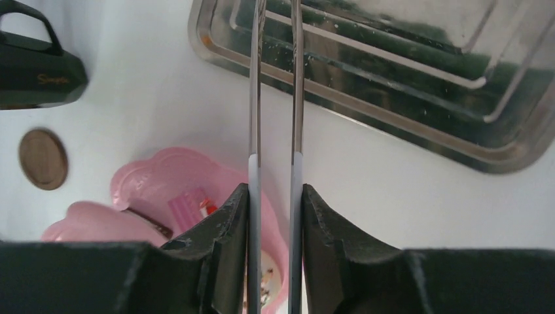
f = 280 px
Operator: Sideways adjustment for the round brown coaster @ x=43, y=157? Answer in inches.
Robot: left by 13.4 inches
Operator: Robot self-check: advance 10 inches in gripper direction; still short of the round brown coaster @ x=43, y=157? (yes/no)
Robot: no
